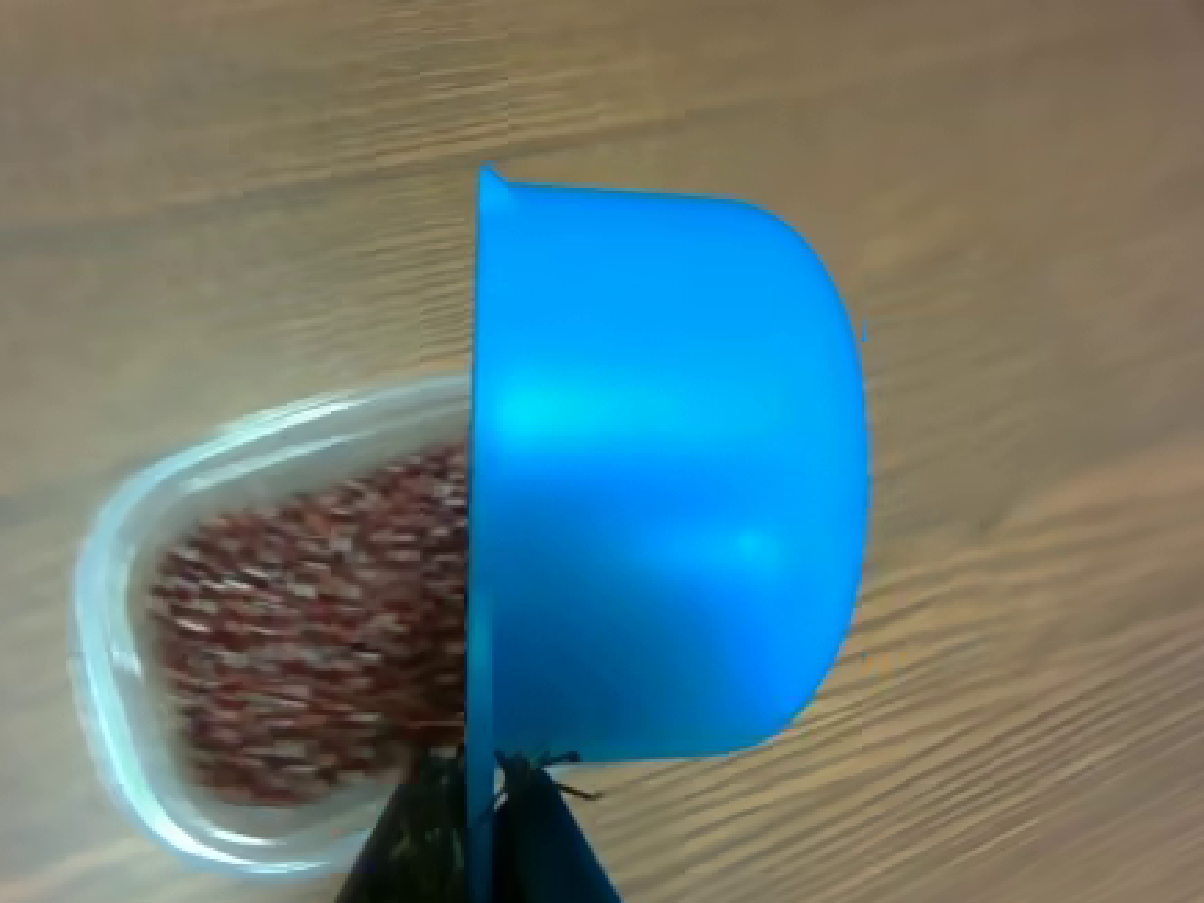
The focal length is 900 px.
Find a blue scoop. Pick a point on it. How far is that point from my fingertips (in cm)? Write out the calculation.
Where the fingertips would meet: at (498, 810), depth ≈ 9.5 cm
Blue scoop: at (669, 443), depth ≈ 9.6 cm
Forward = object depth - fingertip depth = 9.6 - 9.5 = 0.1 cm
Right of the fingertips ≈ 1.8 cm
Down from the fingertips ≈ -3.9 cm
Total distance = sqrt(forward^2 + right^2 + down^2) = sqrt(0.1^2 + 1.8^2 + (-3.9)^2) = 4.3 cm
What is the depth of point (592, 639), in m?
0.100
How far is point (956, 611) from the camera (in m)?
0.350
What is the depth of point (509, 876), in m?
0.072
